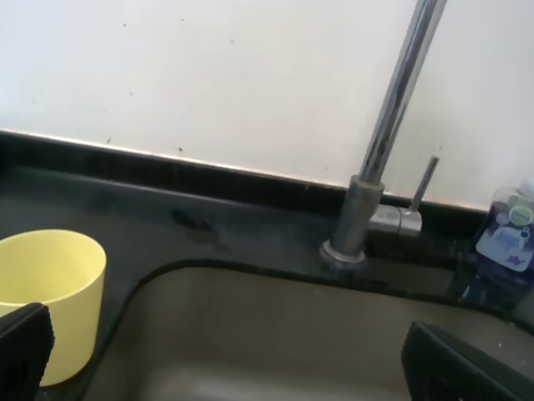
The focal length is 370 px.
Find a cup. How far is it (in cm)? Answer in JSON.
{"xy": [42, 266], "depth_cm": 26.3}
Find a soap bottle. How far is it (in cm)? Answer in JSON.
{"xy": [530, 221], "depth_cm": 40.4}
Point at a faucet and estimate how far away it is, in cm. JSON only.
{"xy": [366, 215], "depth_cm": 39.4}
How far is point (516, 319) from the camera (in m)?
0.376
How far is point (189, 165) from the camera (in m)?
0.490
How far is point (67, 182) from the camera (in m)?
0.496
